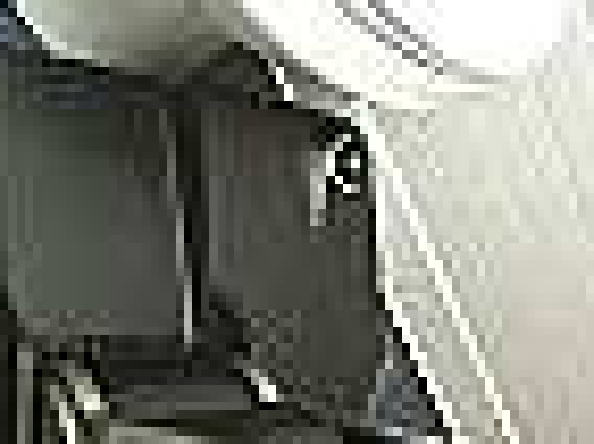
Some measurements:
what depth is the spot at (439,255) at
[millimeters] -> 1183 mm
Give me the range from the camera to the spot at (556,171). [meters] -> 0.980 m
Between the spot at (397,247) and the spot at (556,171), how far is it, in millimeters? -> 288 mm
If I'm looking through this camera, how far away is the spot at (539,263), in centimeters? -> 107.9 cm
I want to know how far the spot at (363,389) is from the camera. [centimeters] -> 76.1 cm
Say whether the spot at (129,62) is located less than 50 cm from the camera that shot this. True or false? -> False
